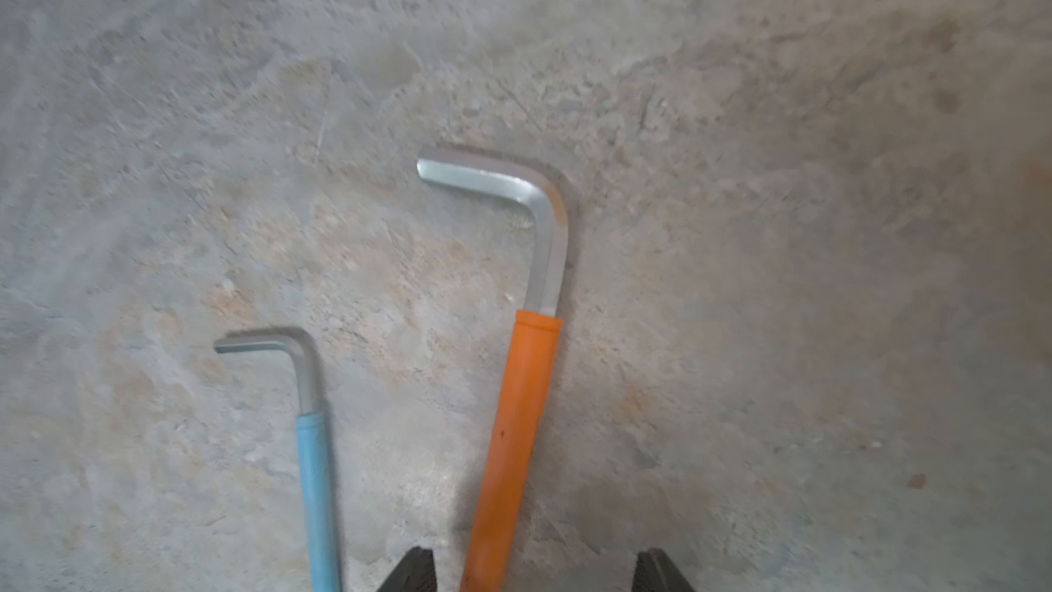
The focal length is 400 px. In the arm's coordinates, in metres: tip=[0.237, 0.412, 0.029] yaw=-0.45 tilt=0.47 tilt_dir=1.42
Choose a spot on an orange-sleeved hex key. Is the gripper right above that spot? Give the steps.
Orange-sleeved hex key: pixel (516, 442)
Going straight down, the gripper lands at: (546, 532)
Offset right in the picture ≈ -0.006 m
Offset up in the picture ≈ 0.026 m
Picture right, in the arm's axes = (cos(yaw), sin(yaw)) = (cos(-0.45), sin(-0.45)) = (0.900, -0.435)
Picture up, in the arm's axes = (-sin(yaw), cos(yaw)) = (0.435, 0.900)
Move = offset right × picture right + offset up × picture up = -0.006 × (0.900, -0.435) + 0.026 × (0.435, 0.900) = (0.006, 0.026) m
Goal = tip + move = (0.237, 0.412) + (0.006, 0.026) = (0.243, 0.438) m
Distance to move = √(0.006² + 0.026²) = 0.027 m
Lined up (within 0.02 m)? 0.027 ≥ 0.02, so no
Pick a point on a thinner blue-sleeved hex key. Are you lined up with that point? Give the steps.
Thinner blue-sleeved hex key: pixel (317, 491)
Going straight down, the gripper lands at: (546, 532)
Offset right in the picture ≈ -0.065 m
Offset up in the picture ≈ 0.008 m
Picture right, in the arm's axes = (cos(yaw), sin(yaw)) = (cos(-0.45), sin(-0.45)) = (0.900, -0.435)
Picture up, in the arm's axes = (-sin(yaw), cos(yaw)) = (0.435, 0.900)
Move = offset right × picture right + offset up × picture up = -0.065 × (0.900, -0.435) + 0.008 × (0.435, 0.900) = (-0.055, 0.035) m
Goal = tip + move = (0.237, 0.412) + (-0.055, 0.035) = (0.182, 0.447) m
Distance to move = √((-0.055)² + 0.035²) = 0.065 m
Lined up (within 0.02 m)? 0.065 ≥ 0.02, so no
